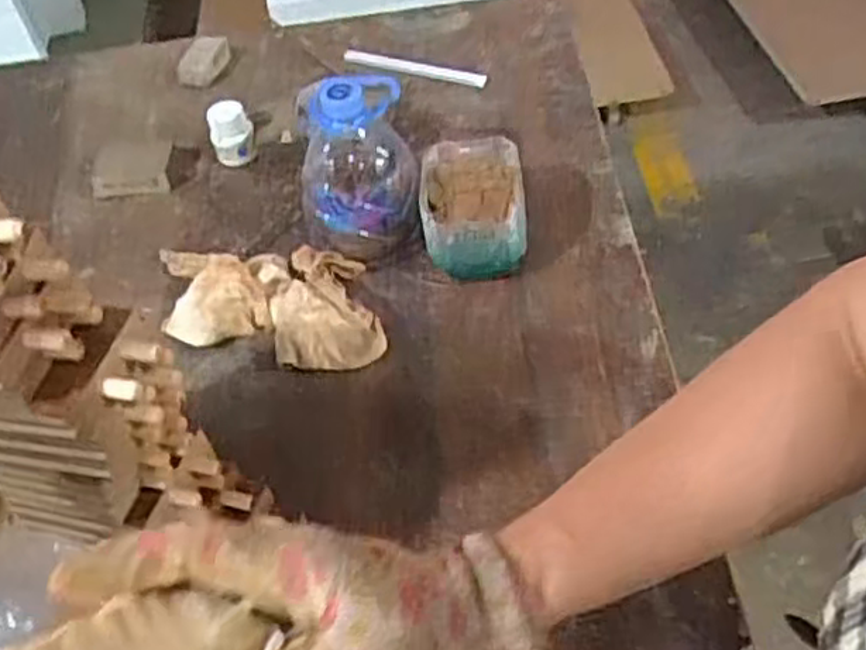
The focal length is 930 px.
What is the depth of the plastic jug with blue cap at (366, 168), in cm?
73.3
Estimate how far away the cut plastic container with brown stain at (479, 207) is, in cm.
73.9
